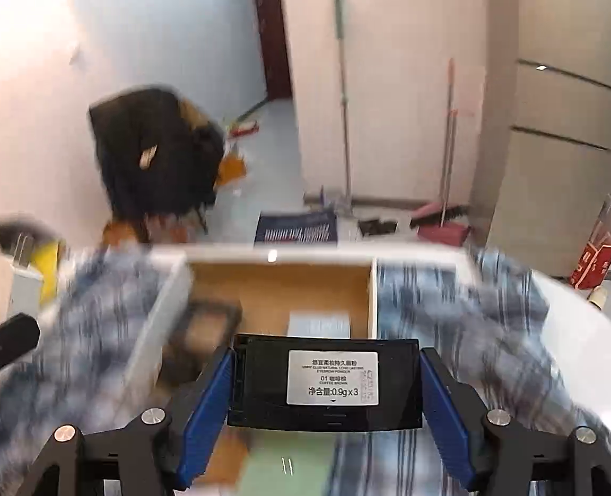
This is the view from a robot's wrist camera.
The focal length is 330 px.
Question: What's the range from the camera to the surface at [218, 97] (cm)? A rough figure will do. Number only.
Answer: 304

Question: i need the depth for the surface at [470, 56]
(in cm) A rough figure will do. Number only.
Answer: 116

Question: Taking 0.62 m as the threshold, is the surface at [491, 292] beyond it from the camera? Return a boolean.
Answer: False

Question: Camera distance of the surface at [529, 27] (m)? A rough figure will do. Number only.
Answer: 0.67

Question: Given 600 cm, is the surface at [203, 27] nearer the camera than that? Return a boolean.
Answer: True

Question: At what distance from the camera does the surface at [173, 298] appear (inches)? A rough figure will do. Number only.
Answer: 14

